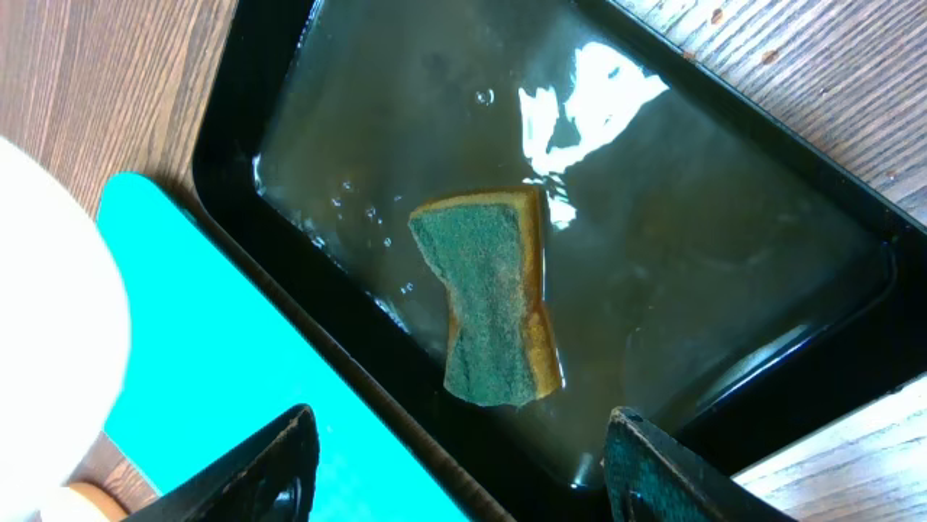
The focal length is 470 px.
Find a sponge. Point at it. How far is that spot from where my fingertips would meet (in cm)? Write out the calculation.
Where the fingertips would meet: at (458, 432), depth: about 9.5 cm
Sponge: at (493, 296), depth: about 20.4 cm
Forward = object depth - fingertip depth = 20.4 - 9.5 = 10.9 cm
Right of the fingertips: about 1.5 cm
Down from the fingertips: about -1.9 cm
Distance = sqrt(forward^2 + right^2 + down^2) = sqrt(10.9^2 + 1.5^2 + (-1.9)^2) = 11.2 cm
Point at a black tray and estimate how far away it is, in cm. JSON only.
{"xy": [724, 248], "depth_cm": 17.7}
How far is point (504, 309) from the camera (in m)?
0.203
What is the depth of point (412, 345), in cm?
25.5
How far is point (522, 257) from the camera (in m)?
0.195
